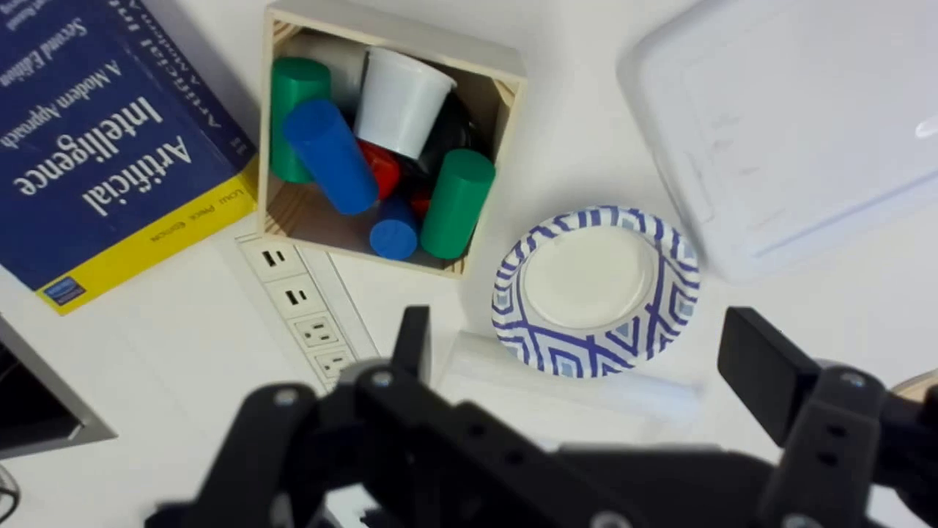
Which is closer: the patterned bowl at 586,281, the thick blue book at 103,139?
the thick blue book
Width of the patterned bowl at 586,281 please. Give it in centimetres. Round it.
15 centimetres
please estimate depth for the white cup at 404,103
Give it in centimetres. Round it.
27 centimetres
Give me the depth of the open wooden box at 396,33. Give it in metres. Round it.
0.28 metres
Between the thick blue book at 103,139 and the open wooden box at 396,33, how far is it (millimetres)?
181 millimetres
